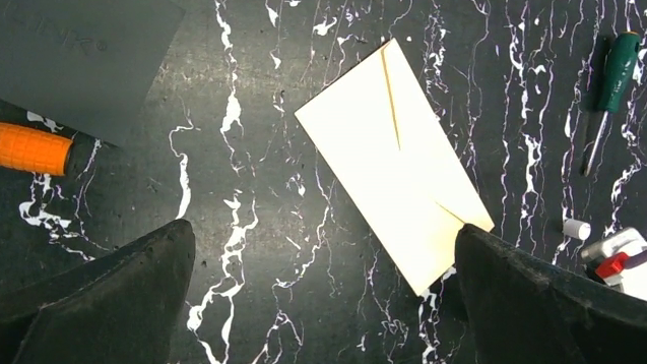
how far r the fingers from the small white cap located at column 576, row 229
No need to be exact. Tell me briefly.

Around 17 inches, I'd say.

